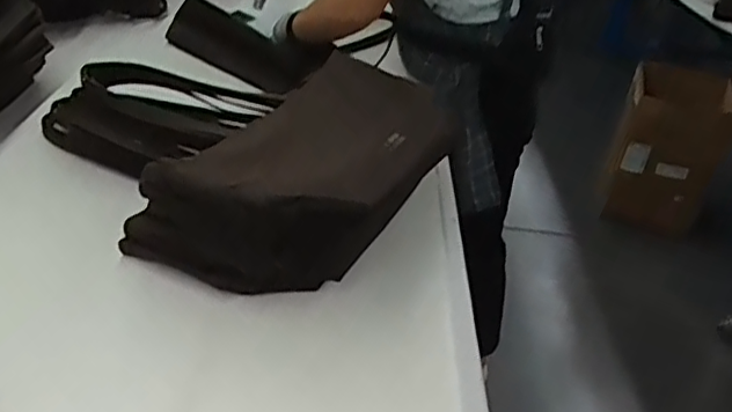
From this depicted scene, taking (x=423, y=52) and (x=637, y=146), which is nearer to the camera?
(x=423, y=52)

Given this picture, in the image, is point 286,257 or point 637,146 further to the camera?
point 637,146

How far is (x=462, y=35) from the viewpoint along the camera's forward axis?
112.7 cm

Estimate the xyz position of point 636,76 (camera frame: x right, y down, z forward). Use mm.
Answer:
(667, -318, 1730)

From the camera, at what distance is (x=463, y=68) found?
1158mm

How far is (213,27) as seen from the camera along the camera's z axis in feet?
3.842

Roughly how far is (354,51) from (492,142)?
1.034 ft

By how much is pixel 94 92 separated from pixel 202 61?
329 mm

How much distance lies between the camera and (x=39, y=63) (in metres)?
1.036

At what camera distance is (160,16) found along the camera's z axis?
1339 millimetres

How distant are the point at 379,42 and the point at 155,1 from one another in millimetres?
437

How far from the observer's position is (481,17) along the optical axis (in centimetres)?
109.7

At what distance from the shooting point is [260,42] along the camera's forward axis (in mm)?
1096

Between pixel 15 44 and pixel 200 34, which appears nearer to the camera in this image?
pixel 15 44

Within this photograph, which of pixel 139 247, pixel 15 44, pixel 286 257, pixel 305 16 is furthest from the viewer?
pixel 305 16

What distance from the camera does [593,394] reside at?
1809mm

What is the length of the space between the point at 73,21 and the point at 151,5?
0.142 m

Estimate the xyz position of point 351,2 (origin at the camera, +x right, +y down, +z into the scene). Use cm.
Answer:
(-2.2, -30.8, 106.5)

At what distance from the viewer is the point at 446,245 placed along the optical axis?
84.0cm

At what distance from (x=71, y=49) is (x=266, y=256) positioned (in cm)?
79.5

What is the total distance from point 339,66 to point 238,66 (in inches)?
9.89

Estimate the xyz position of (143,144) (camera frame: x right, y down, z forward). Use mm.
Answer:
(-271, -75, 854)

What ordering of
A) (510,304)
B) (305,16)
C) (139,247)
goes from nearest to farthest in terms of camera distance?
(139,247) → (305,16) → (510,304)
